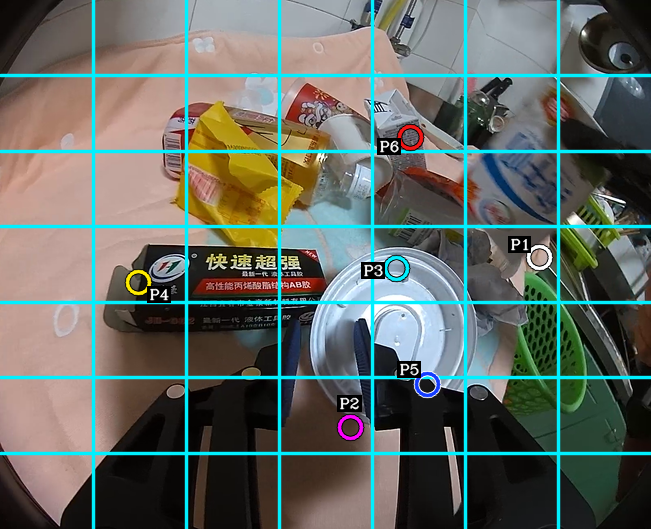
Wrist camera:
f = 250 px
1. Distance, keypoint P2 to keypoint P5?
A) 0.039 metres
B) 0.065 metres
B)
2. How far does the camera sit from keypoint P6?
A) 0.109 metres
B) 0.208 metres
B)
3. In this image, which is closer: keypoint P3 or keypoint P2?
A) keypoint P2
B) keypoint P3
A)
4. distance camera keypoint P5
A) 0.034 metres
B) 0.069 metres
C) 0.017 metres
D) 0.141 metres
B)
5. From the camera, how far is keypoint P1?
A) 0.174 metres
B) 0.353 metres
B)
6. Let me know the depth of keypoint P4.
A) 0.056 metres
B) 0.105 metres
B)
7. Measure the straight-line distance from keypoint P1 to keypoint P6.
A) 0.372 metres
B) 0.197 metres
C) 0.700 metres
A)
